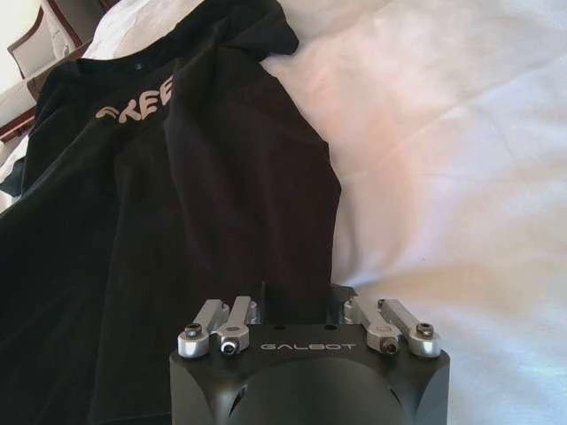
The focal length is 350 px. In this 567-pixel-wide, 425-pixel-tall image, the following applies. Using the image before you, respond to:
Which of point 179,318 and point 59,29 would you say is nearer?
point 179,318

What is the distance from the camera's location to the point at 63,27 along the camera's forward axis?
8.129 ft

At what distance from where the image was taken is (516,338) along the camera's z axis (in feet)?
0.498

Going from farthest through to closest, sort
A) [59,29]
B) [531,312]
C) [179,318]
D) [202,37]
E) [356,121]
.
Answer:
[59,29] → [202,37] → [356,121] → [179,318] → [531,312]

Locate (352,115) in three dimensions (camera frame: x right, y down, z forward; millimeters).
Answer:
(61, -83, 290)

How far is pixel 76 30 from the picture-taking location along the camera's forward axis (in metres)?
2.540

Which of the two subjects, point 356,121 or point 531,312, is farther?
point 356,121

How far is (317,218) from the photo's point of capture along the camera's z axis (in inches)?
9.13

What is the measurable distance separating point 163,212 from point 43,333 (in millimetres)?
135

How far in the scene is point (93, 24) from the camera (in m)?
2.738

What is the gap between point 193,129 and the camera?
1.147ft

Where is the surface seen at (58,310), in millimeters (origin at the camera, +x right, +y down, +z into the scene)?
(-185, 81, 289)

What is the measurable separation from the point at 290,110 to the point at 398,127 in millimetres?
113

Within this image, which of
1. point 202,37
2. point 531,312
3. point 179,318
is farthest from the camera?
point 202,37

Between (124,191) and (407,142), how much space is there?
0.273 metres

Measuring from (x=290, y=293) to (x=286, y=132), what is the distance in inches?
5.84

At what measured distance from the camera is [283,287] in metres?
0.212

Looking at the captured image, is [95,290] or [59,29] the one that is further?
[59,29]

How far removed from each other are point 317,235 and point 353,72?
0.180m

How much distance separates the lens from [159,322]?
23.9cm

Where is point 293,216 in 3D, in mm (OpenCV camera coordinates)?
(10, 1, 236)

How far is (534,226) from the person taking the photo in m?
0.171
